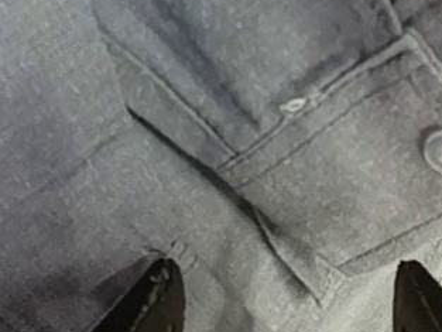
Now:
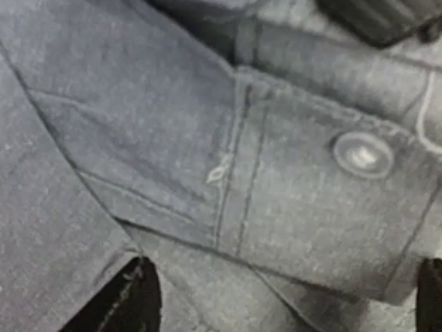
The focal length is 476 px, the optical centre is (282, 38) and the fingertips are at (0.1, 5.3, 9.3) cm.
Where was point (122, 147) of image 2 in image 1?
[170, 19]
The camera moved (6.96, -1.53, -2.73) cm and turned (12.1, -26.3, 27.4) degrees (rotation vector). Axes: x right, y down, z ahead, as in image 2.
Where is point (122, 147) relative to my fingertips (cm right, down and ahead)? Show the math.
Same point in image 1: (170, 19)
Lens distortion: significant, but it mostly cancels in the depth
With the camera's turn undone = (170, 19) rotated by (-12.1, 26.3, -27.4) degrees = (413, 120)
Disparity in x = 413 - 122 = 291 px
Pixels from centre = 413 - 282 = 131 px
Depth = (focal length * move right - pixels from centre * move ahead) / disparity = (476 * 6.96 - 131 * (-2.73)) / 291 = (3312.96 - (-357.63)) / 291 = 3670.59 / 291 = 12.6 cm
Right of the camera: about -4.5 cm
Down from the camera: about 3.1 cm
Offset = (right, down, depth) - fingertips = (-4.5, 3.1, 12.6) - (0.1, 5.3, 9.3) = (-4.6, -2.2, 3.3) cm
Between the fingers? no
